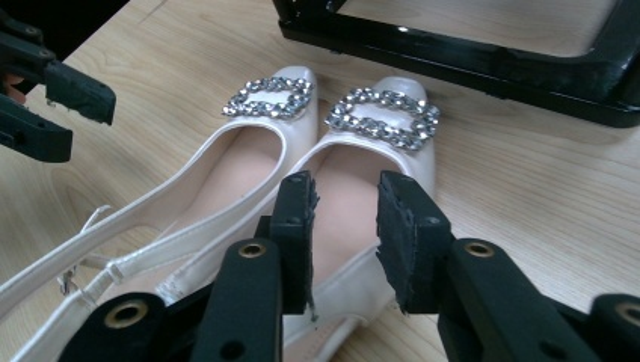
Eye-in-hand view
What's the camera depth reading for the point at x=115, y=59?
384 mm
What's the camera depth reading for the point at x=272, y=332?
51 mm
What's the camera depth reading for the point at x=390, y=231?
93 mm
